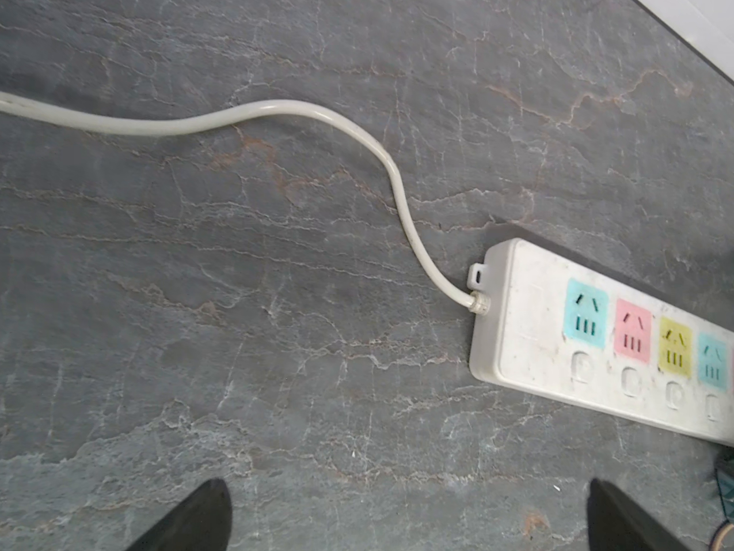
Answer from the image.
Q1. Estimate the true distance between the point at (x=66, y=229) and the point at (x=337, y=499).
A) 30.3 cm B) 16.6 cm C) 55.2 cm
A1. B)

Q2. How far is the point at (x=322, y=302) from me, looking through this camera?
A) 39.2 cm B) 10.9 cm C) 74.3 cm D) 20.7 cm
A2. D)

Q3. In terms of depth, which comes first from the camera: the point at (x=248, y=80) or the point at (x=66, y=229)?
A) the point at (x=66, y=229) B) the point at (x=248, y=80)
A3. A)

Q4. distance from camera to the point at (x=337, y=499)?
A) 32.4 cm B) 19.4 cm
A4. B)

